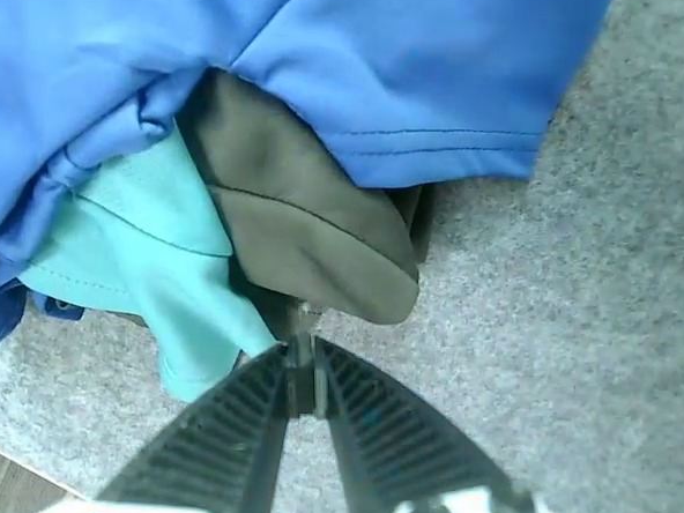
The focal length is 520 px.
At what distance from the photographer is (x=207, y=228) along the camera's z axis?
146mm

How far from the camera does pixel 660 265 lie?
8.14 inches

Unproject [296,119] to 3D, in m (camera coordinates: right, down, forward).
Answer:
(-0.012, -0.036, 0.136)

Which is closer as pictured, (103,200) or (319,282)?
(103,200)

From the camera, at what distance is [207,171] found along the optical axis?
0.142 meters

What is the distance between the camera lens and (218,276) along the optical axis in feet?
0.522

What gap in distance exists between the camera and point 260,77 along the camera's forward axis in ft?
0.417

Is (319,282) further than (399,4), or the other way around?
(319,282)

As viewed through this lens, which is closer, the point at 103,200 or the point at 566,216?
the point at 103,200

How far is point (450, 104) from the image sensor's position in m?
0.167

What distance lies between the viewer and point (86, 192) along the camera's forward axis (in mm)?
140

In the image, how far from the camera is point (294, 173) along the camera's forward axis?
0.474 ft

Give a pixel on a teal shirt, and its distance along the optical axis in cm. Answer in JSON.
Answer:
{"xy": [149, 261], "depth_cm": 14.7}

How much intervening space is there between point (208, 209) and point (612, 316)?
0.546 ft

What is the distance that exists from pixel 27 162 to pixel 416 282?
11.1 cm

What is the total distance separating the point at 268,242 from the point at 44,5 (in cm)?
7.9

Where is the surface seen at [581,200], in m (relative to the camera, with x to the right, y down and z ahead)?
(0.093, -0.022, 0.203)

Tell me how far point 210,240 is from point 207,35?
5.5cm
